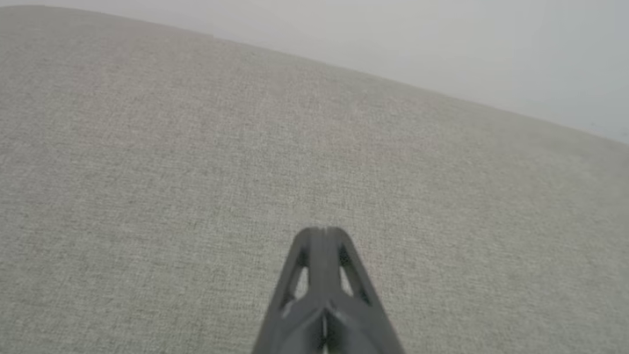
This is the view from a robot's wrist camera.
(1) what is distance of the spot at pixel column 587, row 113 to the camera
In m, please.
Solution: 0.630m
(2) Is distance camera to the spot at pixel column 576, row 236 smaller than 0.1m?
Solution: No
